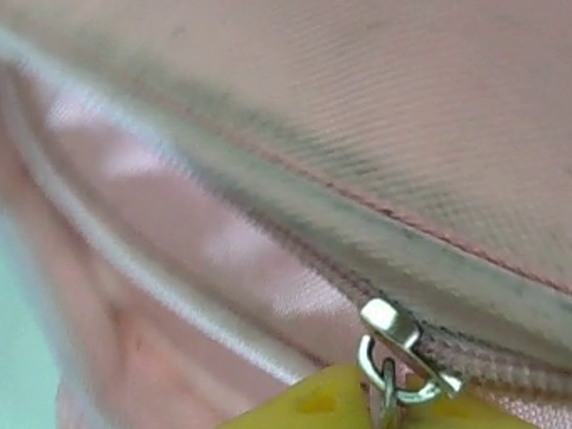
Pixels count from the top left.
By how much does the camera's distance to the spot at pixel column 51, row 396 exceed its distance to the spot at pixel column 394, row 381?
17.2 cm
How far into the scene is the spot at pixel column 21, row 317, counting from the camera?
26.9 cm
Depth estimate for the spot at pixel column 17, row 259, please.
26.2 cm
Measure the spot at pixel column 51, row 396 to the spot at pixel column 17, row 259, straight line.
5.2 cm
What's the length of the vector from the spot at pixel column 21, row 317 to the spot at pixel column 394, row 381?
21.6 cm
